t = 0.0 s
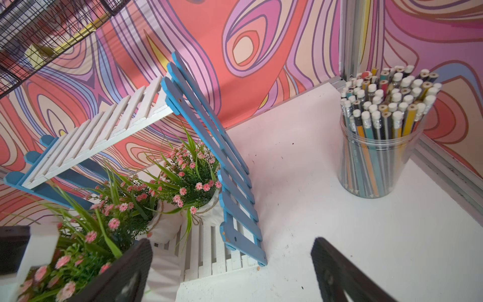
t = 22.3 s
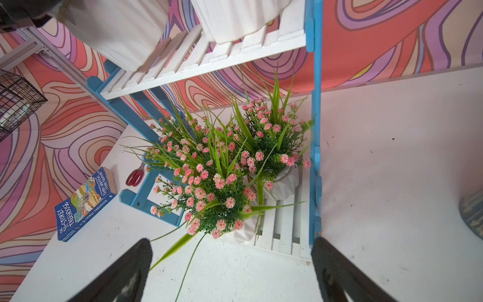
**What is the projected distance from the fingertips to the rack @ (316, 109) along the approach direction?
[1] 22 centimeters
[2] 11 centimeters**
[2]

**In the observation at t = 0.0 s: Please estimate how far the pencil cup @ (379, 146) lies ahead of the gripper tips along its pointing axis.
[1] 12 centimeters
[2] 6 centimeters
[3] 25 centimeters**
[1]

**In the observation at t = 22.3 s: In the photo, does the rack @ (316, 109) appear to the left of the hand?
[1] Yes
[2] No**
[2]

